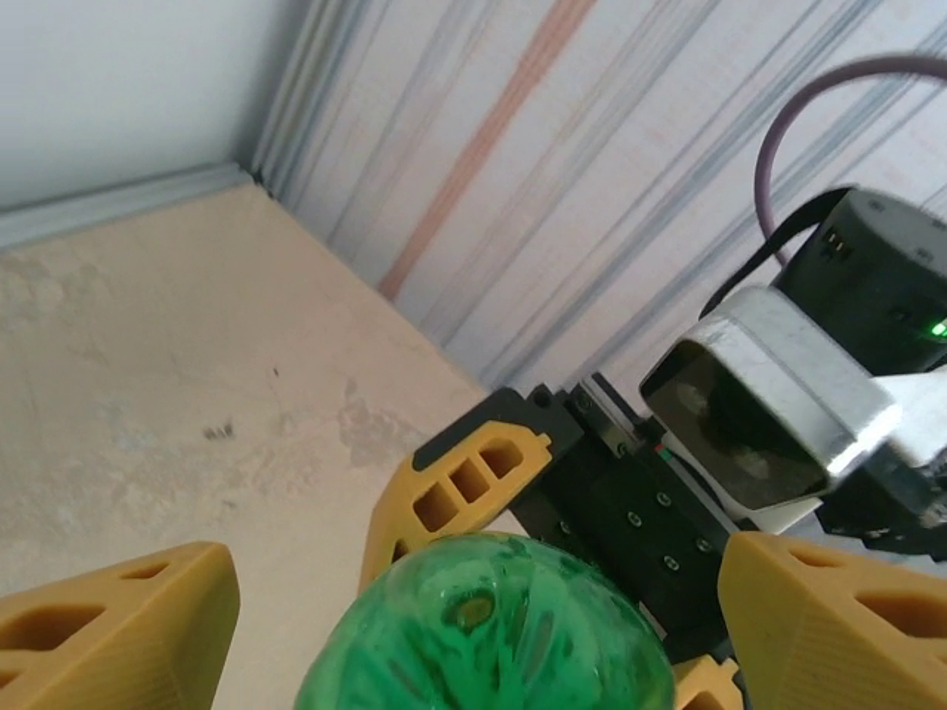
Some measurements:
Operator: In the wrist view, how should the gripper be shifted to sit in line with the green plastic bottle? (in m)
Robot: 0.002 right, then 0.002 down
